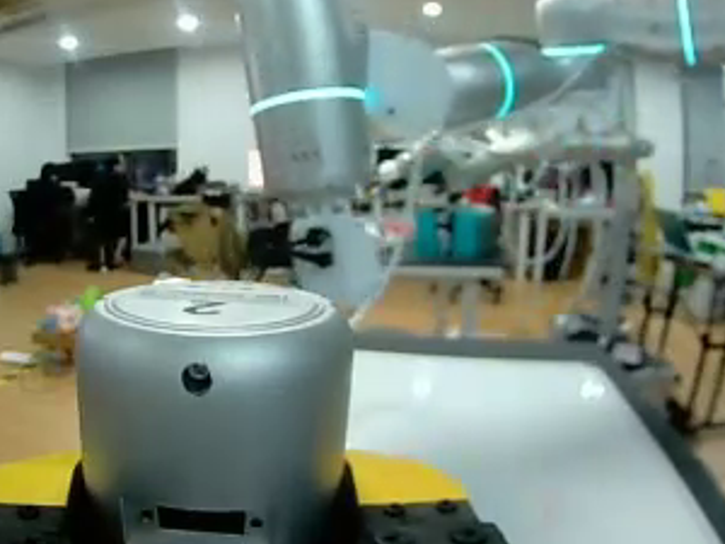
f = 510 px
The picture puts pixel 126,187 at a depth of 16.0ft.
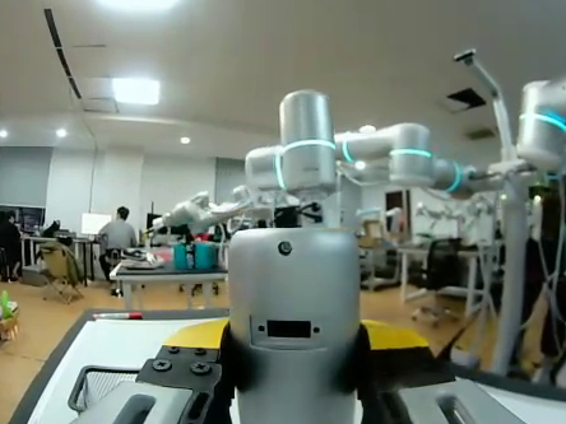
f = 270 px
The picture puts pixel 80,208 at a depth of 12.7ft.
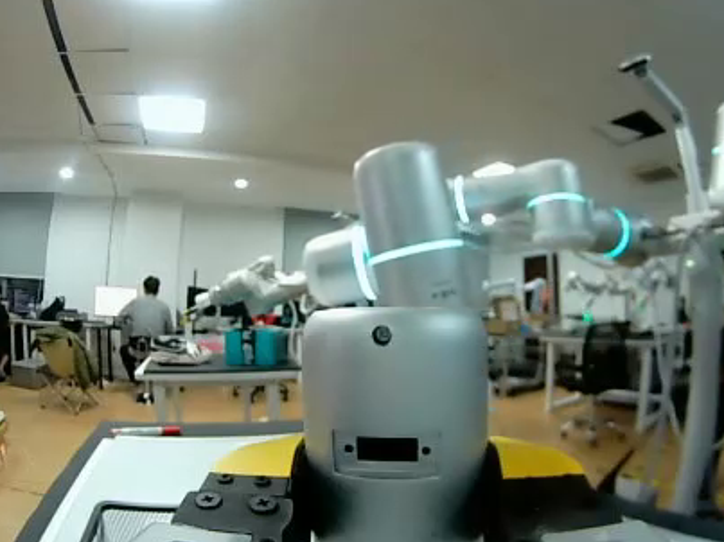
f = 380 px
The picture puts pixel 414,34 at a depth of 6.6ft.
